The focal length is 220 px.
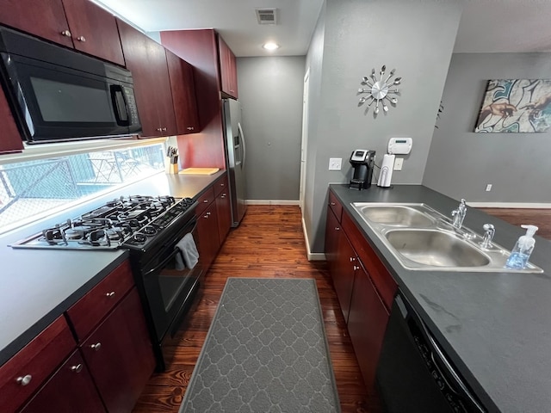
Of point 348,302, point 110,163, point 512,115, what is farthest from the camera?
point 512,115

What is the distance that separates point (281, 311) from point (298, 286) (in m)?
0.35

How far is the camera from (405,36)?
182 cm

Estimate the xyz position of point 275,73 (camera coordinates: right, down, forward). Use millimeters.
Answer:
(-7, -2211, 3650)

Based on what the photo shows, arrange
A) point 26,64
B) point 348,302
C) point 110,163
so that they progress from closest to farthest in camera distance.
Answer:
1. point 26,64
2. point 348,302
3. point 110,163

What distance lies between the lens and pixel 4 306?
2.44 ft

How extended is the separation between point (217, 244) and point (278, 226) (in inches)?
44.5

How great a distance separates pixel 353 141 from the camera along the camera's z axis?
2.13 m

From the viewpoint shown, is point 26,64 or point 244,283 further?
point 244,283

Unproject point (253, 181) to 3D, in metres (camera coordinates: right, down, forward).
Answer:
(-0.43, -0.49, 4.27)

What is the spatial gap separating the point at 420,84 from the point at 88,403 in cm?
296

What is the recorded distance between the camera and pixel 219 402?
128 centimetres

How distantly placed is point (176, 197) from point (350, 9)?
2.11 m

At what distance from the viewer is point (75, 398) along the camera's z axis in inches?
32.8

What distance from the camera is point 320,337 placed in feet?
5.48

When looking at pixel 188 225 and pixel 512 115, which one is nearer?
pixel 188 225

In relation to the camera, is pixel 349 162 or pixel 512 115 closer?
pixel 349 162

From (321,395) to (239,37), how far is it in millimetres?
3624

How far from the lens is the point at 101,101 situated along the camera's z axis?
1.32m

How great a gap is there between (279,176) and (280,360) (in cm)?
315

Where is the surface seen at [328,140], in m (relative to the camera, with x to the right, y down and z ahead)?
(0.51, -0.64, 2.13)

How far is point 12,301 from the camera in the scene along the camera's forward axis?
770 mm

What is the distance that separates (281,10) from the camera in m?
2.12
